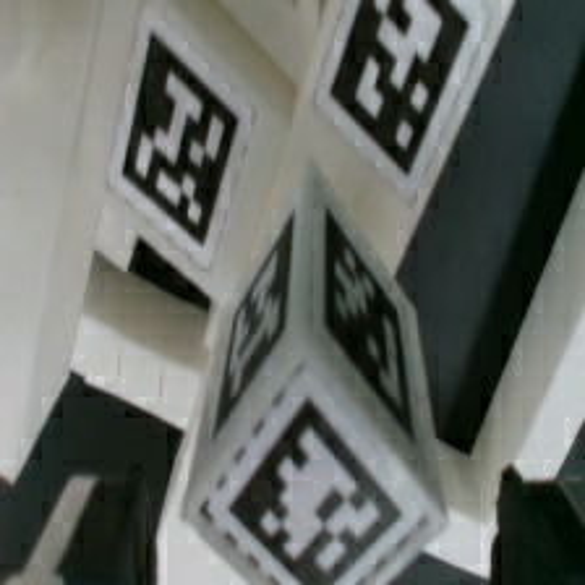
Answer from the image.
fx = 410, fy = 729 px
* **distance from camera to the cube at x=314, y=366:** 56 millimetres
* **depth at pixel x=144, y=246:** 209 millimetres
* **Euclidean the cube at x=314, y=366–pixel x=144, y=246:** 174 millimetres
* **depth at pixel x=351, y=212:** 92 millimetres
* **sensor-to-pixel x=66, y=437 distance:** 249 millimetres
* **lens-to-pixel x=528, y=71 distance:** 177 millimetres
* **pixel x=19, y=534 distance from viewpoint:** 274 millimetres
